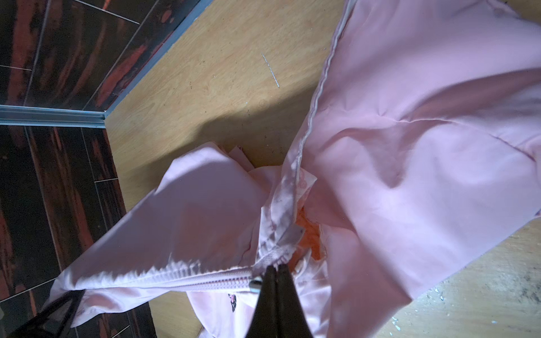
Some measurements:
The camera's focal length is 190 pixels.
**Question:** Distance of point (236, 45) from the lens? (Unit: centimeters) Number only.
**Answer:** 29.2

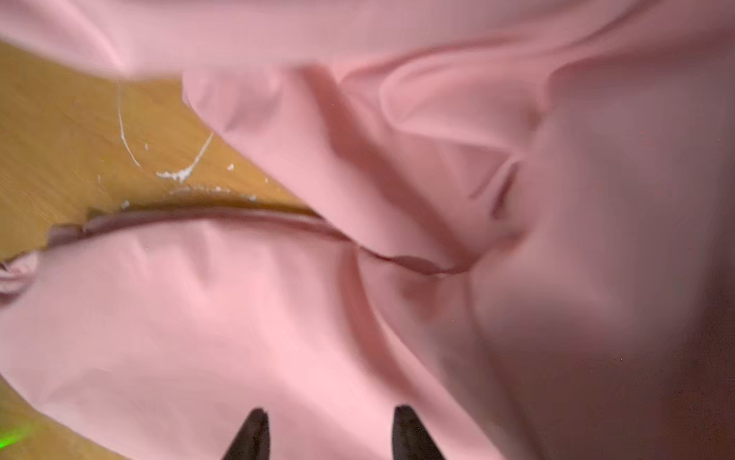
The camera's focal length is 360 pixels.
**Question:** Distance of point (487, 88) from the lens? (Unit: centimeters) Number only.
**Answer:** 16.8

